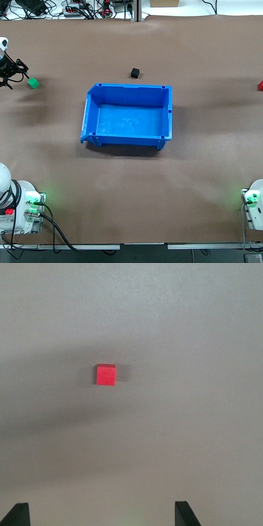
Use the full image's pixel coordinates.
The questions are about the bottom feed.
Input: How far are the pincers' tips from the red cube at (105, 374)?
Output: Looks like 33.1 centimeters.
